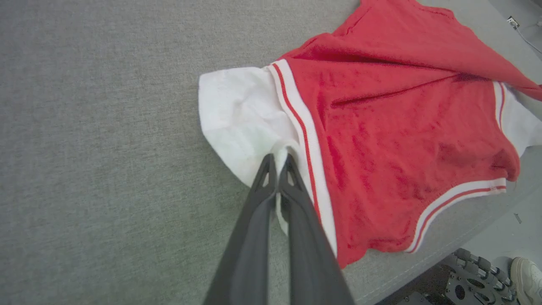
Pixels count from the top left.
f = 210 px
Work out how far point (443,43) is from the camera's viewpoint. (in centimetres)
Roughly 25 cm from the viewpoint.
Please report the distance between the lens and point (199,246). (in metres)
The depth is 0.12 m.
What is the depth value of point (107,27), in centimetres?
That's 15 cm.
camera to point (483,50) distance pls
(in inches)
Roughly 11 in from the viewpoint.
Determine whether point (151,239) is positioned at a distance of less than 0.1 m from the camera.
No.
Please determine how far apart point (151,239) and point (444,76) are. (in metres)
~0.32 m
